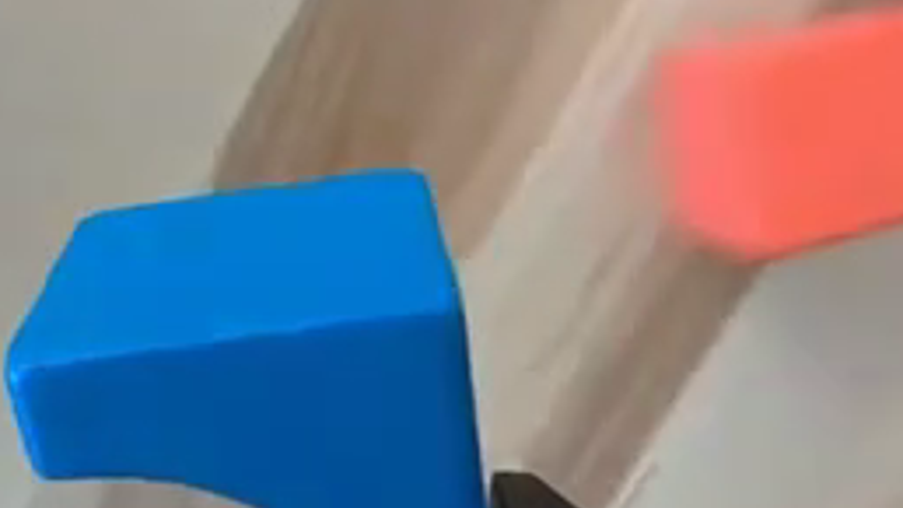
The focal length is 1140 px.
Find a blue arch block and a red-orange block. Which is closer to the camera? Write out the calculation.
Blue arch block: pixel (236, 359), depth ≈ 7.3 cm
Red-orange block: pixel (810, 113), depth ≈ 15.7 cm
Compare the depths: 7.3 < 15.7
Answer: blue arch block
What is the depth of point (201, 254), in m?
0.087
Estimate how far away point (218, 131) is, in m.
0.180
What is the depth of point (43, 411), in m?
0.075
